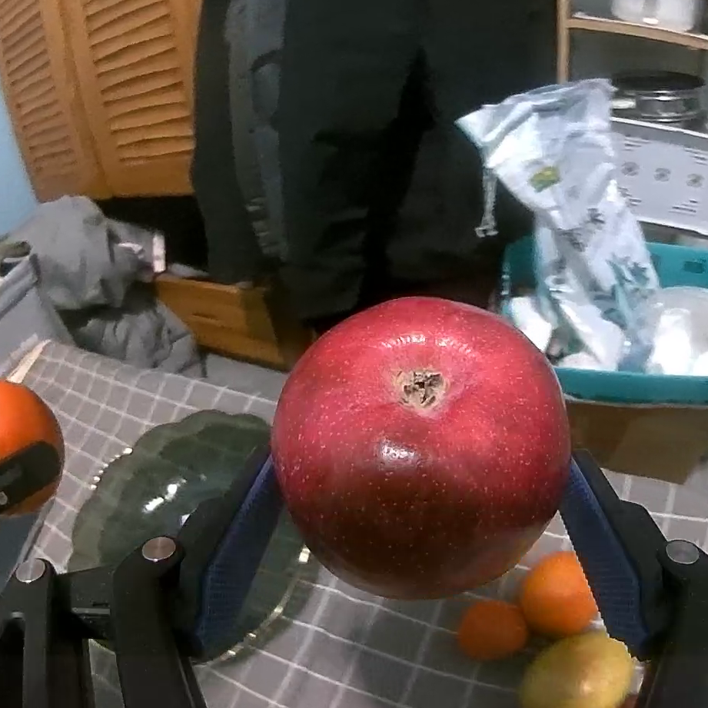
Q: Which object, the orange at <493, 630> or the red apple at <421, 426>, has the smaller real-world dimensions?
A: The orange
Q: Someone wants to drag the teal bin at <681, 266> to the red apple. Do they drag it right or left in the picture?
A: Left
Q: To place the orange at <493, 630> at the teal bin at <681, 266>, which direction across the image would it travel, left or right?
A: Right
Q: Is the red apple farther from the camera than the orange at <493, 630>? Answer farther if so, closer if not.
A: Closer
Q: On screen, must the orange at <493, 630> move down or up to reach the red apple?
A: Up
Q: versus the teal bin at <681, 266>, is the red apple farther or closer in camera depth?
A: Closer
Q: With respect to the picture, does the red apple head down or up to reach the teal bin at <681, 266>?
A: Up
